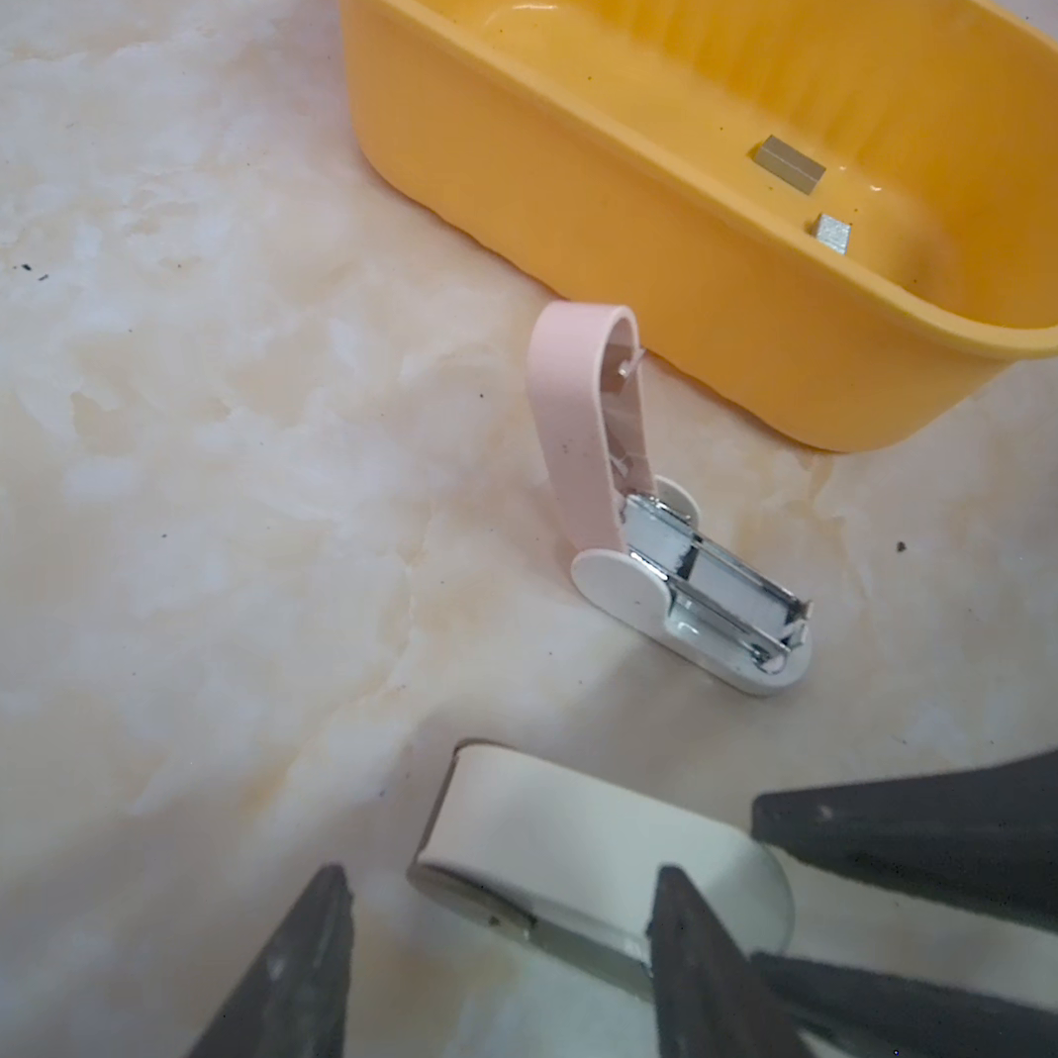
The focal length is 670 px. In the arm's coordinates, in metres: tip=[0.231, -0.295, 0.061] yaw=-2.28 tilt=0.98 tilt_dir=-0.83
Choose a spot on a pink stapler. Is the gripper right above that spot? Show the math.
Pink stapler: at (643, 528)
Going straight down, the gripper lands at: (445, 914)
Gap right in the picture: about 0.044 m
Gap up in the picture: about 0.079 m
Picture right, in the arm's axes = (cos(yaw), sin(yaw)) = (cos(-2.28), sin(-2.28)) = (-0.651, -0.759)
Picture up, in the arm's axes = (-sin(yaw), cos(yaw)) = (0.759, -0.651)
Move = gap right * picture right + gap up * picture up = 0.044 * (-0.651, -0.759) + 0.079 * (0.759, -0.651) = (0.031, -0.085) m
New position = tip + move = (0.231, -0.295) + (0.031, -0.085) = (0.262, -0.380) m
Length of the move = sqrt(0.031^2 + (-0.085)^2) = 0.090 m
Lined up (within 0.02 m)? 0.090 >= 0.02, so no
